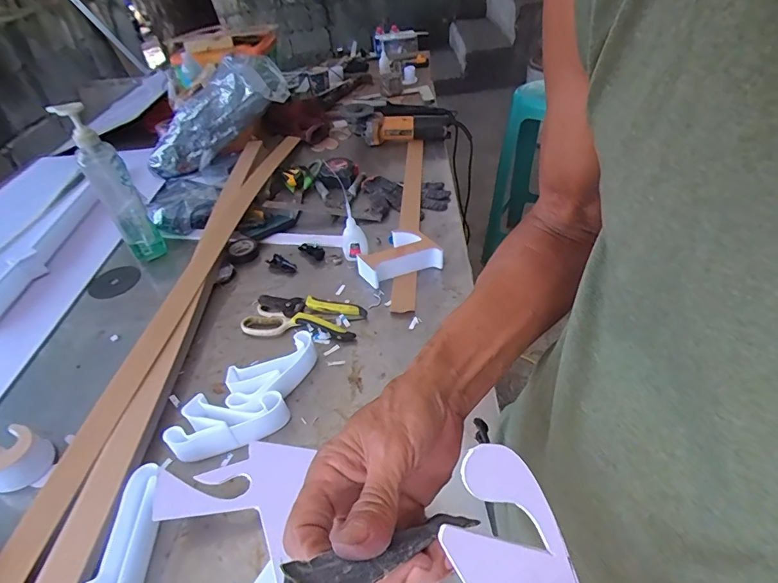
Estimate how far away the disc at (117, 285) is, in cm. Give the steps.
Edges: (88, 294), (140, 271)
Physical size ≈ 10.5 cm
Size in the image = √((140 - 88)² + (294 - 271)²) = 57 px
Focal length ≈ 440 px
Depth = focal length · physical size / size in the image = 440 · 10.5 / 57 = 81.1 cm
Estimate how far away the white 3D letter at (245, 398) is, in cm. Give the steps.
Edges: (162, 440), (317, 359)
Physical size ≈ 22.3 cm
Size in the image = √((317 - 162)² + (440 - 359)²) = 175 px
Depth = focal length · physical size / size in the image = 440 · 22.3 / 175 = 56.1 cm
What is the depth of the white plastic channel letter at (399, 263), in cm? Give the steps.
Edges: (358, 273), (440, 248)
Physical size ≈ 14.8 cm
Size in the image = √((440 - 358)² + (273 - 248)²) = 86 px
Depth = focal length · physical size / size in the image = 440 · 14.8 / 86 = 75.7 cm
